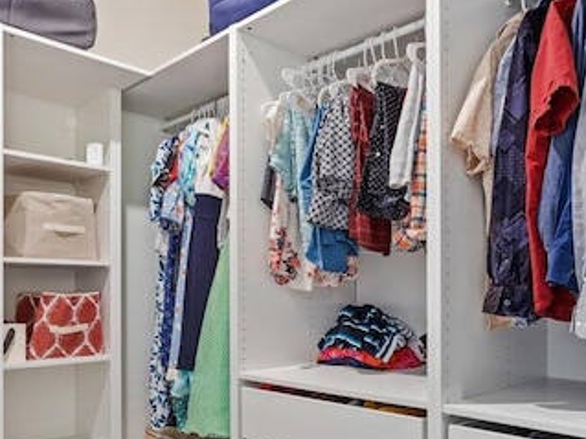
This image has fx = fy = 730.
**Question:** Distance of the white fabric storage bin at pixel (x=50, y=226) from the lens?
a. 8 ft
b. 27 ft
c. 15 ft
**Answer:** a. 8 ft

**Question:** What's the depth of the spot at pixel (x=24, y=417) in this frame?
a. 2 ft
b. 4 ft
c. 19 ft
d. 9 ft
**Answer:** d. 9 ft

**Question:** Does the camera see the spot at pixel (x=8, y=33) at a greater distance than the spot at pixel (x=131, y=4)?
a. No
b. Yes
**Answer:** a. No

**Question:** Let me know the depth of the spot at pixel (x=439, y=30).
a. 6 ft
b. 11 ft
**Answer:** a. 6 ft

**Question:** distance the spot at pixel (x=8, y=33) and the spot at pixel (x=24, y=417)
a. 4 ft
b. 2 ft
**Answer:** a. 4 ft

